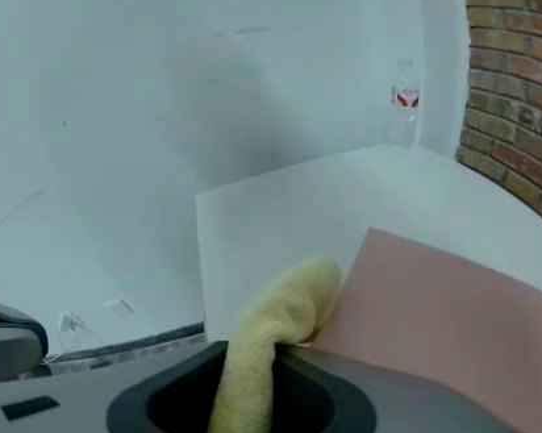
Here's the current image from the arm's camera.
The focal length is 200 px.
deeper object, the surface at (320, 130) vs the surface at (297, 215): the surface at (320, 130)
the surface at (425, 178) depth from viewpoint: 13.9 inches
the surface at (417, 204) z-depth: 11.5 inches
the surface at (284, 254) camera distance: 9.6 inches
the surface at (280, 107) depth value: 18.8 inches
